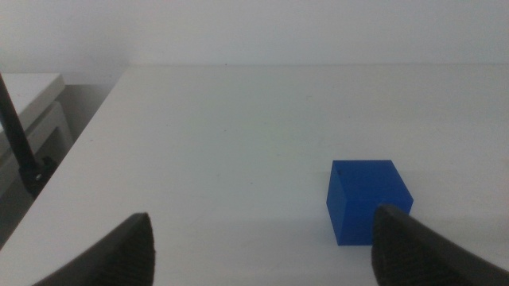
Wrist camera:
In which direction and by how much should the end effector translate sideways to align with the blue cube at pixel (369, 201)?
8.1cm right or so.
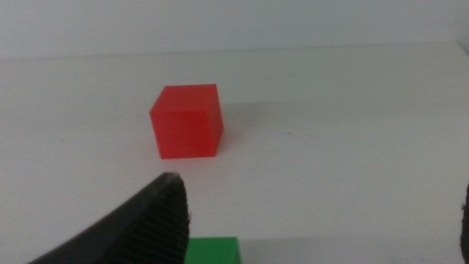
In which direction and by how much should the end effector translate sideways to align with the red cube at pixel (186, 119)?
11.2cm left or so.
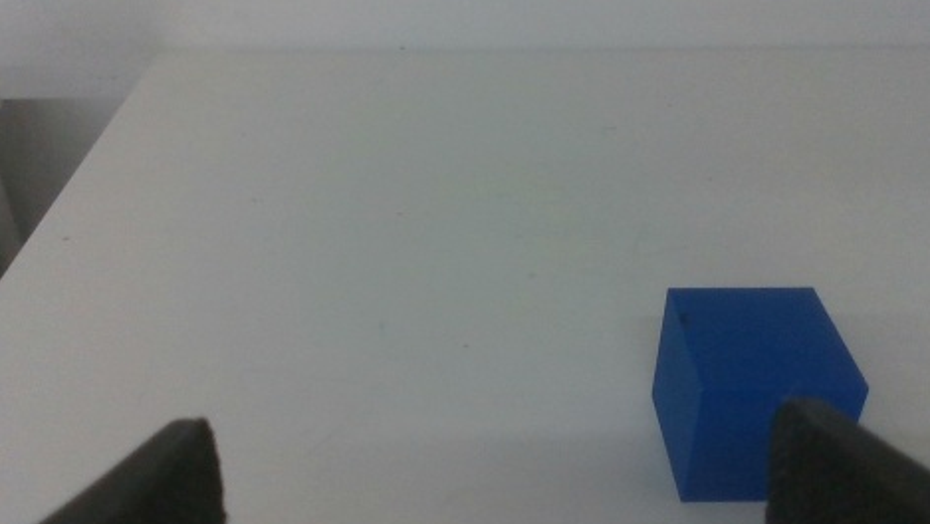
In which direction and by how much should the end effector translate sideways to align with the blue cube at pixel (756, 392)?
8.0cm right or so.
